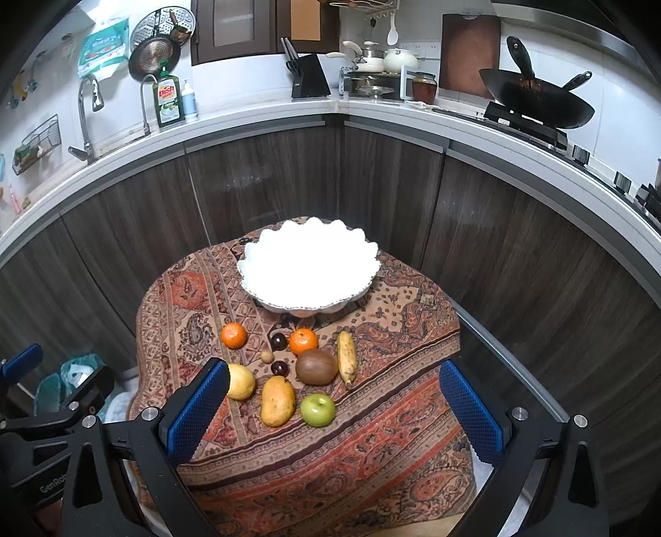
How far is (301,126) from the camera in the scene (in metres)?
0.605

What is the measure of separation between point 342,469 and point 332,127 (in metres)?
0.805

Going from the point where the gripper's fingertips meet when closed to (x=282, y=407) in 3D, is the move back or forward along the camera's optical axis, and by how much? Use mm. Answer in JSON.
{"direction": "forward", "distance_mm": 185}

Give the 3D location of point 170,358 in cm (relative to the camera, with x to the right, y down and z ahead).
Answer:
(-29.9, 13.7, 38.2)

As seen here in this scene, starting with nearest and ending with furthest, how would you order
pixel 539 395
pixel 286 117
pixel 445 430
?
pixel 445 430 < pixel 539 395 < pixel 286 117

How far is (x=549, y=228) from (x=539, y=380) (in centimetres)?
32.0

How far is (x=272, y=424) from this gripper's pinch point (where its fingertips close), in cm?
25.1

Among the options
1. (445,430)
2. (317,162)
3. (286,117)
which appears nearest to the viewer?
(445,430)

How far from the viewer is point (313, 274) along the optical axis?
54.7 cm

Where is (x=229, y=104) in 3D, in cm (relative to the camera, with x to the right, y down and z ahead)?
(-46.1, -78.5, 84.2)

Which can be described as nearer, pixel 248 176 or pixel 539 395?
pixel 539 395

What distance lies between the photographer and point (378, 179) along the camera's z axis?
2.017 ft

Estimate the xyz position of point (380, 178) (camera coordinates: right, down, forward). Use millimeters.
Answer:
(118, -269, 606)

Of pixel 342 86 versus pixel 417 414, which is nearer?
pixel 417 414

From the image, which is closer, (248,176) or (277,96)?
(248,176)

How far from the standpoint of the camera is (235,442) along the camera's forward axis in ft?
0.965

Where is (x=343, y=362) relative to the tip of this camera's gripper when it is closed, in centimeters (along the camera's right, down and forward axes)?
(1.3, 8.3, 24.9)

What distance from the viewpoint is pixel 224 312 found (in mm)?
476

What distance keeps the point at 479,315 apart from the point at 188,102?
4.012 feet

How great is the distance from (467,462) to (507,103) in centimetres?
76.4

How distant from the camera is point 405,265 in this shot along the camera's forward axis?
58.2 centimetres

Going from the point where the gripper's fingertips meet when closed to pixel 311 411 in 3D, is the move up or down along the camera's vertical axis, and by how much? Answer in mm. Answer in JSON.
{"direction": "down", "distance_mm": 131}

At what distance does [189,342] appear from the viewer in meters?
0.417

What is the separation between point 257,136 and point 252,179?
122 mm

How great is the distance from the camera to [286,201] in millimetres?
741

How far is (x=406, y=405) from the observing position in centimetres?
34.2

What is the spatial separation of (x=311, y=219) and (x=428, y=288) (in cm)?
31.6
